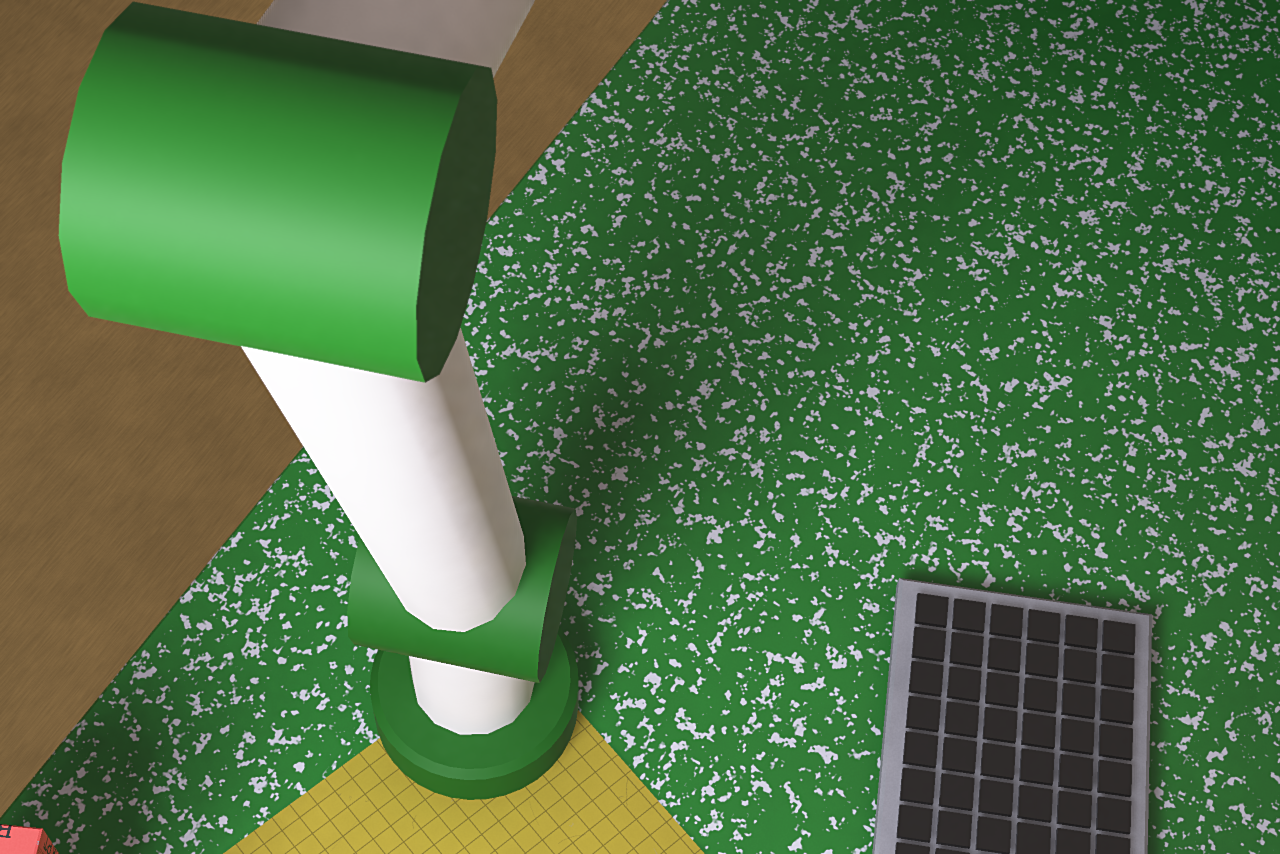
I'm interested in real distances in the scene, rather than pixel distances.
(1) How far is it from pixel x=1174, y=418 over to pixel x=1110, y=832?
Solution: about 25.0 centimetres
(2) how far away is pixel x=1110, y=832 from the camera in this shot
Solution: about 98.5 centimetres
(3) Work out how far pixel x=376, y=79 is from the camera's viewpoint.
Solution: about 46.2 centimetres
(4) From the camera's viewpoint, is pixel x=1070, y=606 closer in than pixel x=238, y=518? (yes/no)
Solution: yes
